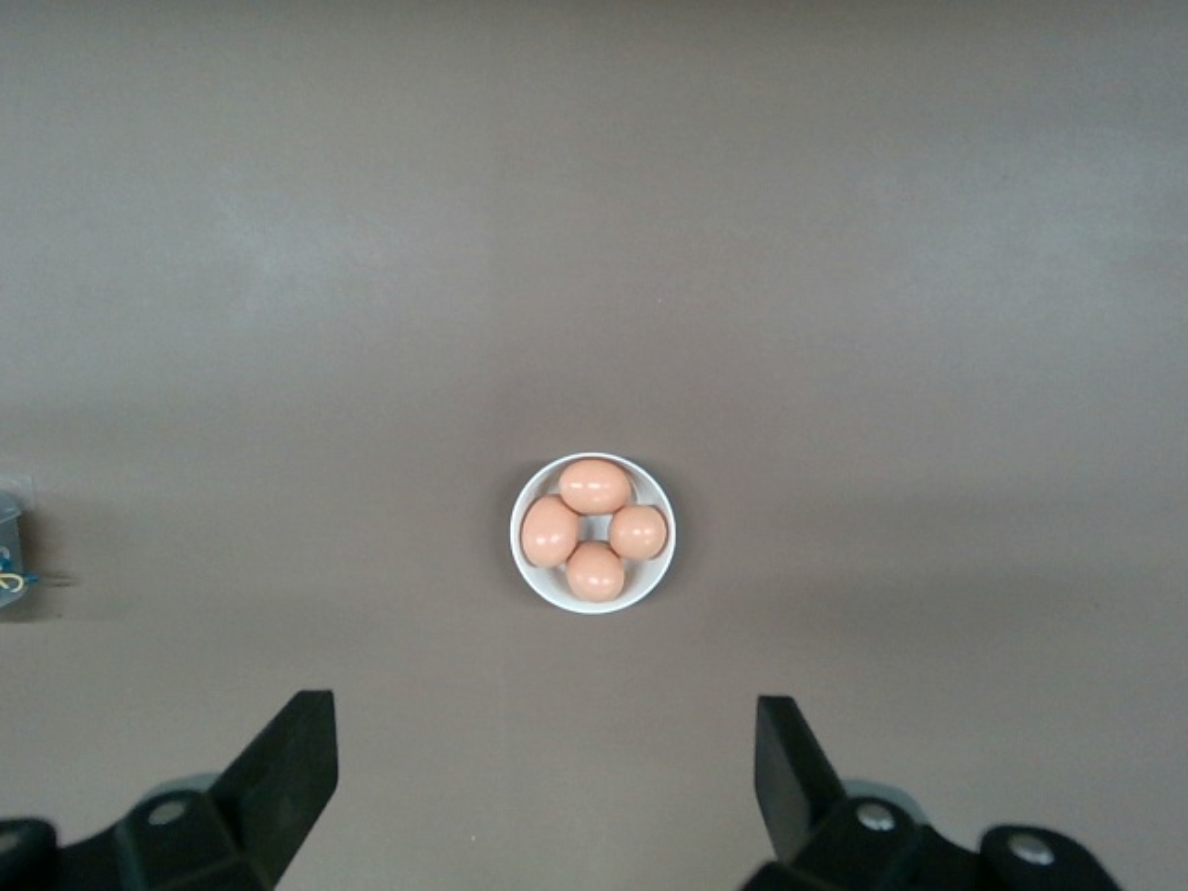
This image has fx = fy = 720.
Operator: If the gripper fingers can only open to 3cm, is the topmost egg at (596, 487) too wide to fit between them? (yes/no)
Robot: yes
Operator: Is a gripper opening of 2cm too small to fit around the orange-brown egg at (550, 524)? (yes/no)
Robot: yes
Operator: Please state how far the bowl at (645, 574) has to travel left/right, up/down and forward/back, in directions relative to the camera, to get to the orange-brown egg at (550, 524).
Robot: 6.9cm to the left, 3.9cm up and 2.0cm back
